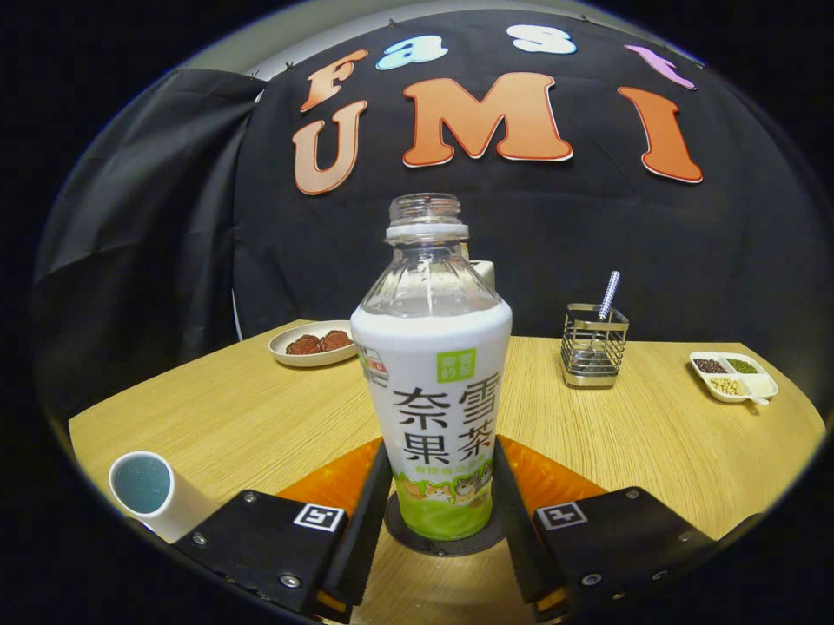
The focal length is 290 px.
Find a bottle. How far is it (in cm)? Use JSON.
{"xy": [433, 318], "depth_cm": 8.0}
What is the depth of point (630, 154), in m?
0.338
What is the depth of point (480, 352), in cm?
8.4
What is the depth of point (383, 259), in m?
0.610
